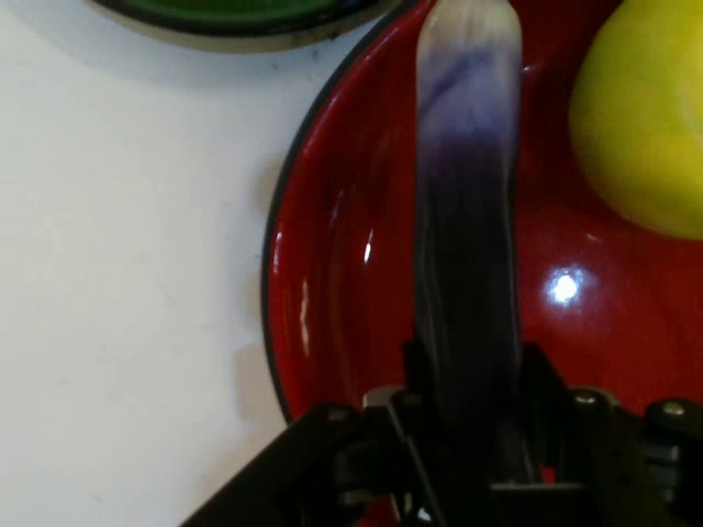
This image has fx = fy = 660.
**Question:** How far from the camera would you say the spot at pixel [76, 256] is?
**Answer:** 27.0 cm

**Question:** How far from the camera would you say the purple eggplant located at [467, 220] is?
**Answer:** 15.5 cm

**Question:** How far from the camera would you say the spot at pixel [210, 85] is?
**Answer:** 26.3 cm

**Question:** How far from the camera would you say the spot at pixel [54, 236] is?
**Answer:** 27.1 cm

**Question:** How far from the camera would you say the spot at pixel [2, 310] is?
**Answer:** 27.3 cm

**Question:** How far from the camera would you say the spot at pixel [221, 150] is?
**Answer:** 26.4 cm

